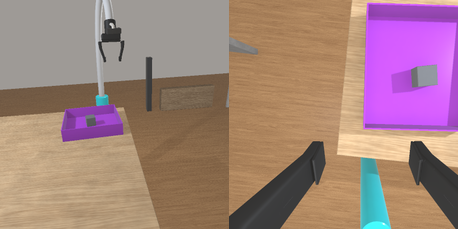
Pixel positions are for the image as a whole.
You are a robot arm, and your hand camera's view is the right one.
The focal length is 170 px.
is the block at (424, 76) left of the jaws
Nope.
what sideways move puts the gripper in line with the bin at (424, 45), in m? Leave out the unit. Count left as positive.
-0.145
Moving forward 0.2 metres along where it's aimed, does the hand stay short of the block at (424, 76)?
Yep.
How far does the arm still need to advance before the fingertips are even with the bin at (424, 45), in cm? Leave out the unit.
33.7
